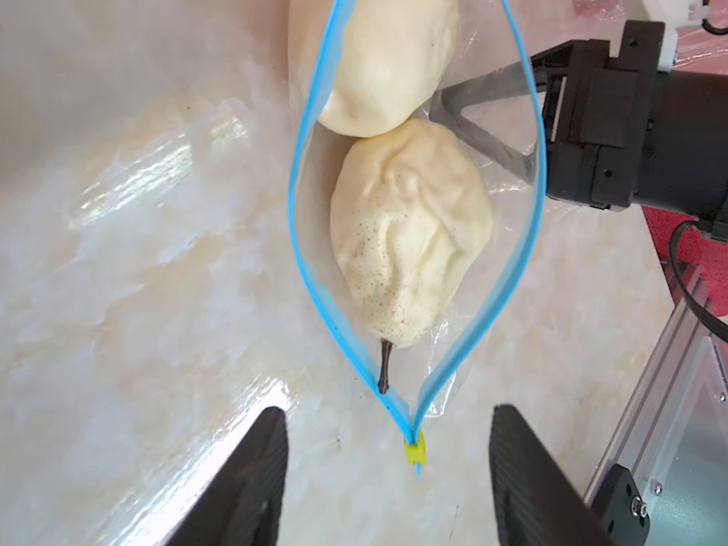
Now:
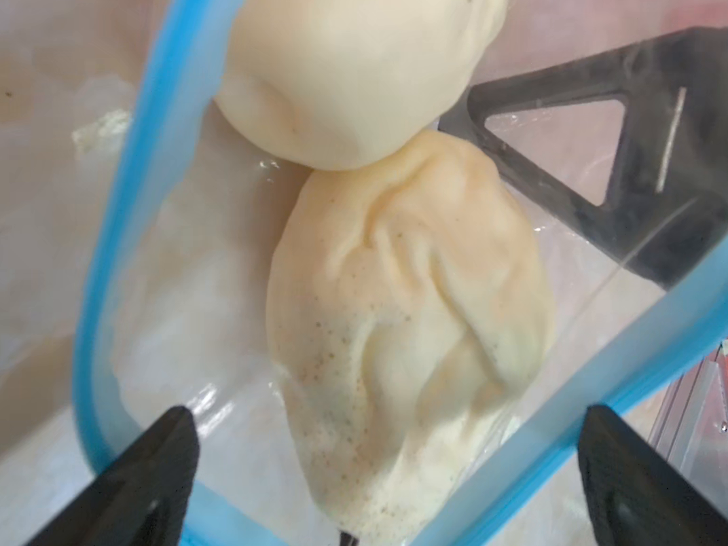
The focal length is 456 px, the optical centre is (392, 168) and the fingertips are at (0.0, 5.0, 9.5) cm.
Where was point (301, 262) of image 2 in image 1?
[348, 193]
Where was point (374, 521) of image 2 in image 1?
[398, 328]
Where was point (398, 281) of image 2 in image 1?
[400, 198]
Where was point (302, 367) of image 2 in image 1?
[353, 250]
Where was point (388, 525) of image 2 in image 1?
[406, 330]
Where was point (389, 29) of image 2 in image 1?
[396, 64]
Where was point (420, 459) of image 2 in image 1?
[420, 293]
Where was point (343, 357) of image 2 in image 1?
[375, 239]
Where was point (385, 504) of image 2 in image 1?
[403, 317]
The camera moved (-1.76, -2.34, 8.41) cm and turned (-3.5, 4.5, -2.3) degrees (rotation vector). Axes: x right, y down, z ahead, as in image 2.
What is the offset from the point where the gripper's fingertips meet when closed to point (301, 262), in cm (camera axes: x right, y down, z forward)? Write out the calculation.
In image 1: (348, 193)
Lens distortion: small
Without the rotation = (348, 193) rotated by (3.5, -4.5, 2.3) degrees = (311, 163)
Disparity in y = 163 - 262 = -99 px
Pixels from centre = 163 - 168 = -5 px
Depth = (focal length * move down - pixels from centre * move ahead) / disparity = (456 * (-2.34) - (-5) * 8.41) / (-99) = (-1067.04 - (-42.05)) / (-99) = -1024.99 / (-99) = 10.4 cm
Right of the camera = (x - centre x) * depth / focal length = (301 - 392) * 10.4 / 456 = -2.1 cm
Down from the camera = (y - centre y) * depth / focal length = (262 - 168) * 10.4 / 456 = 2.1 cm
Offset = (right, down, depth) - fingertips = (-2.1, 2.1, 10.4) - (0.0, 5.0, 9.5) = (-2.1, -2.9, 0.9) cm
Is that point where the fingertips would close? no
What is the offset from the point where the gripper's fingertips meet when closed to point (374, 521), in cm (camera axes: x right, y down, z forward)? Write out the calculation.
In image 1: (398, 328)
Lens distortion: small
Without the rotation = (398, 328) rotated by (3.5, -4.5, 2.3) degrees = (357, 297)
Disparity in y = 297 - 521 = -224 px
Pixels from centre = 297 - 168 = 129 px
Depth = (focal length * move down - pixels from centre * move ahead) / disparity = (456 * (-2.34) - 129 * 8.41) / (-224) = (-1067.04 - 1084.89) / (-224) = -2151.93 / (-224) = 9.6 cm
Right of the camera: about -0.4 cm
Down from the camera: about 7.0 cm
Offset = (right, down, depth) - fingertips = (-0.4, 7.0, 9.6) - (0.0, 5.0, 9.5) = (-0.4, 2.0, 0.1) cm
Is that point where the fingertips would close? maybe
